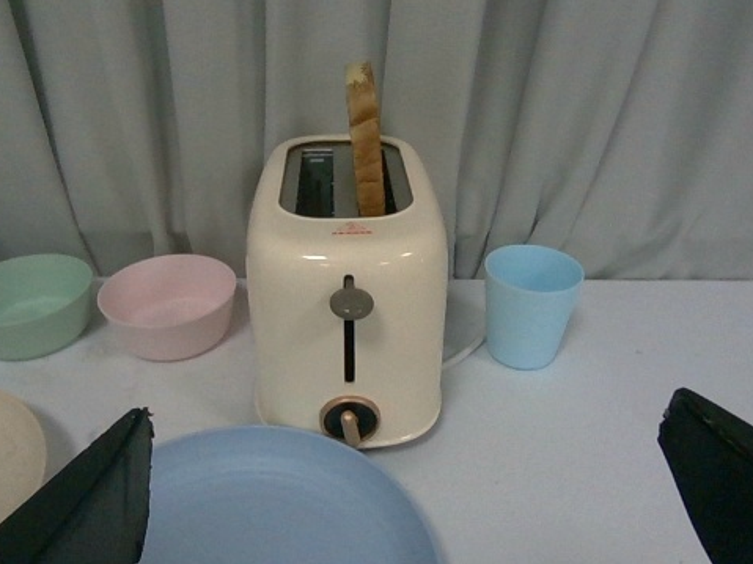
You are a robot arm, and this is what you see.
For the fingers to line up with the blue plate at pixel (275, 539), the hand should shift 4.1 cm left.
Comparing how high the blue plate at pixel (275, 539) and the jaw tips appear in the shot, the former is lower.
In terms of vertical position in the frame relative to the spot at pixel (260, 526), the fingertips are further up.
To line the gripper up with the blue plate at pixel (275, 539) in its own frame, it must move 25.3 cm down.
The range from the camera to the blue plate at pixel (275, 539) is 36.9 cm.
